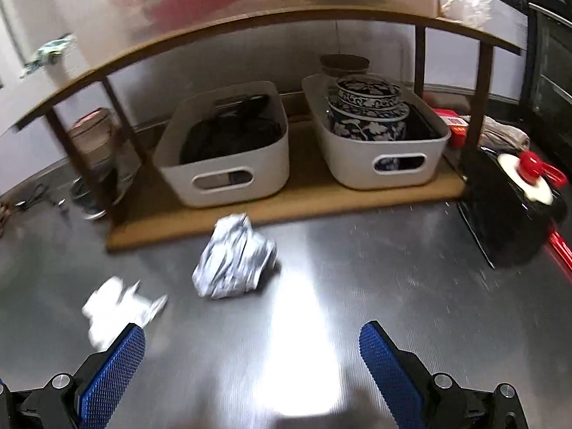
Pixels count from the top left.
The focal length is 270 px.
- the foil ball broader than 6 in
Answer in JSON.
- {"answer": false}
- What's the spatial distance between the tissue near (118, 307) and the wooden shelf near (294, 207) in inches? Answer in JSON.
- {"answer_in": 7.7}
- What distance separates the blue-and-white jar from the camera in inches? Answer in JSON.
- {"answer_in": 7.6}
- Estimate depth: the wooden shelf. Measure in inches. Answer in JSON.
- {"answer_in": 10.3}
